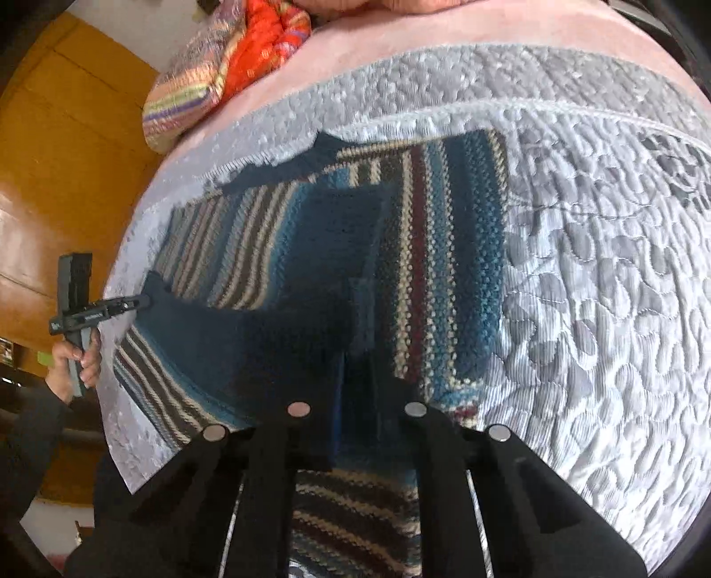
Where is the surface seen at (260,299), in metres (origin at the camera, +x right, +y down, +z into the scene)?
(-0.075, 0.006, 0.204)

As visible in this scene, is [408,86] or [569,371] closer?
[569,371]

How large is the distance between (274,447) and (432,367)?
0.09 metres

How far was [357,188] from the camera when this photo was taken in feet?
0.63

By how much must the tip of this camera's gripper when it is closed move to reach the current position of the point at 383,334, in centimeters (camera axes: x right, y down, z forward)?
(1.3, -1.4, 1.6)

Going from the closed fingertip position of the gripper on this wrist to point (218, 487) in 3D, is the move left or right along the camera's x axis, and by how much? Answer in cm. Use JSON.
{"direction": "left", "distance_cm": 3.6}

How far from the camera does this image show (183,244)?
1.029ft

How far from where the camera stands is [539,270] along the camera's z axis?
5.33 inches

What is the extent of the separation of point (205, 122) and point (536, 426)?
3.038ft

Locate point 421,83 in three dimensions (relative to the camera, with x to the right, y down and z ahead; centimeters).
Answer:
(7.1, -22.8, 22.9)

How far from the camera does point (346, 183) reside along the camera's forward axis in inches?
7.84

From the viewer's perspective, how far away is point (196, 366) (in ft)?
0.70

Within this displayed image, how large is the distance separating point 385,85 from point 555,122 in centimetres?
20.0

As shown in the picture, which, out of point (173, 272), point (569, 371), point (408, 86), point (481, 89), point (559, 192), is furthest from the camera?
point (173, 272)

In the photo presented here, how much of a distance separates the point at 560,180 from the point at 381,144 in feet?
0.48

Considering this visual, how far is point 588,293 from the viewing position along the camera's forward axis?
11.6cm

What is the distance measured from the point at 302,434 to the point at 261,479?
21mm

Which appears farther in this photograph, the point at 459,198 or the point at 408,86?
the point at 408,86

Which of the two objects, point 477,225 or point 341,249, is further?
point 341,249

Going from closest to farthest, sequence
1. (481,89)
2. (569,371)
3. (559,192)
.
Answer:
(569,371)
(559,192)
(481,89)

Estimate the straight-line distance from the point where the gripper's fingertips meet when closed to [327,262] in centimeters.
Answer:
7.8

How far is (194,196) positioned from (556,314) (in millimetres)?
525

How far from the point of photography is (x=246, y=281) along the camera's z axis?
0.720 feet

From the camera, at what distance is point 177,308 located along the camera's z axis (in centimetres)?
26.7

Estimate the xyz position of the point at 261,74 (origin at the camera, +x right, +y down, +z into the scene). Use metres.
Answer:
(-0.241, -0.554, 0.499)

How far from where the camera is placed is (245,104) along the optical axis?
47.8 centimetres

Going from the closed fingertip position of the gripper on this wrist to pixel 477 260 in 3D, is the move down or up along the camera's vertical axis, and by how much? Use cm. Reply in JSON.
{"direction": "up", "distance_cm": 5.3}
